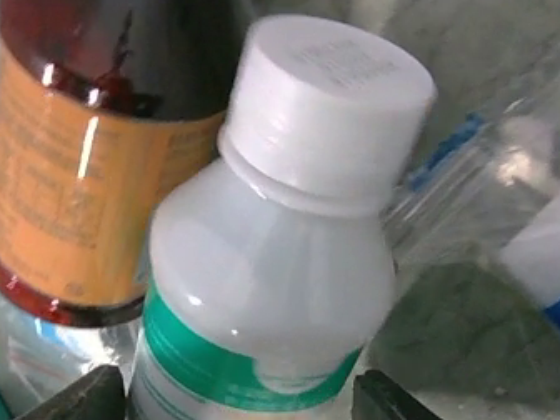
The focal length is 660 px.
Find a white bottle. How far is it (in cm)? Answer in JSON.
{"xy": [272, 289], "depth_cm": 10.1}
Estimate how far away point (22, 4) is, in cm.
10.5
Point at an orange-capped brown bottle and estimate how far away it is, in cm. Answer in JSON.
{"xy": [124, 22], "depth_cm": 10.1}
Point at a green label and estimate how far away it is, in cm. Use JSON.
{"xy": [212, 372], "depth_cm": 11.0}
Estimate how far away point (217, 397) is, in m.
0.113
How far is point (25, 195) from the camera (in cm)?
12.4
